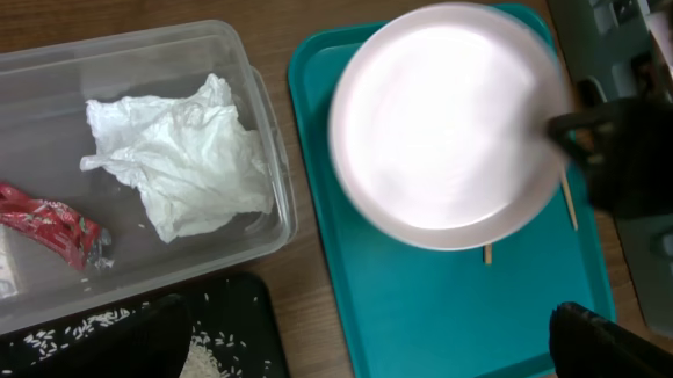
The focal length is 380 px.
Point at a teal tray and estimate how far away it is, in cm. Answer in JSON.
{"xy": [444, 315], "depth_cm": 40.8}
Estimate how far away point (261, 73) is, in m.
0.393
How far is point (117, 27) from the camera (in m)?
0.373
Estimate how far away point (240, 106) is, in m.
0.358
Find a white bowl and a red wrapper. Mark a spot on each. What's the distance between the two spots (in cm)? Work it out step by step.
White bowl: pixel (453, 91), depth ≈ 31.5 cm
Red wrapper: pixel (50, 223), depth ≈ 32.1 cm
Offset in the image plane ≈ 36.3 cm
Depth offset = 32.1 - 31.5 = 0.6 cm
Total distance = √(offset in the image plane² + depth offset²) = √(36.3² + 0.6²) = 36.3 cm
